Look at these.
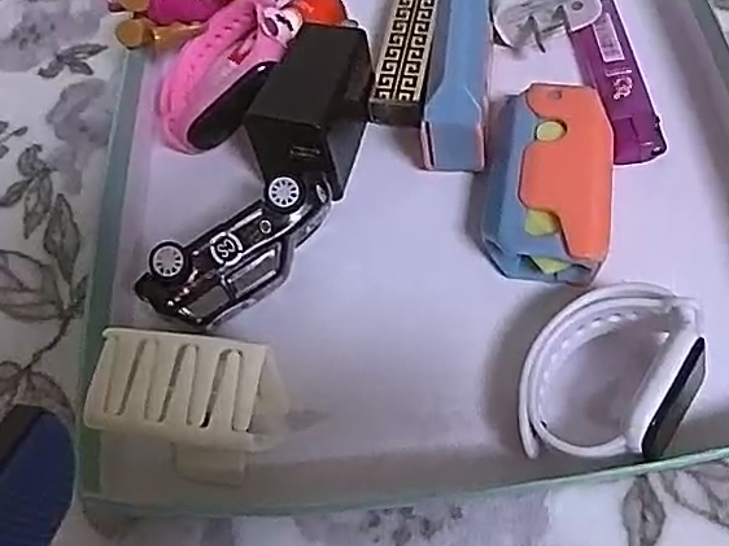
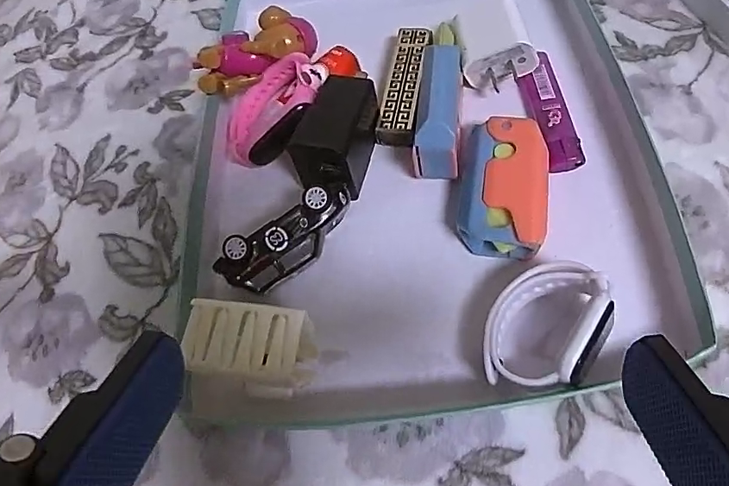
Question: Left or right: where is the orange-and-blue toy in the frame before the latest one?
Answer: right

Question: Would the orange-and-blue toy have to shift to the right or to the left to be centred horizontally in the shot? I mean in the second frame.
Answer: left

